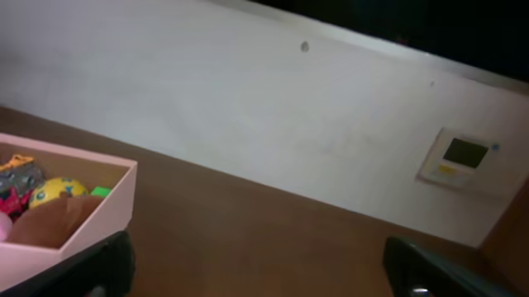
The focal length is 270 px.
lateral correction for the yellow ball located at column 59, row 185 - Left.
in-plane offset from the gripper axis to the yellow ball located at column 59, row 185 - 274 mm to the left, 124 mm down.
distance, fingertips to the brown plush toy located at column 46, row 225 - 306 mm.
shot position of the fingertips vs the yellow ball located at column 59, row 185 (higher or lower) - Lower.
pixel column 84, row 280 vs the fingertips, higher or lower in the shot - Lower.
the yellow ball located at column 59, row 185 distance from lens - 358 mm.
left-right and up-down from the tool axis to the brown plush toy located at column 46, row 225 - 234 mm to the left, 125 mm down.
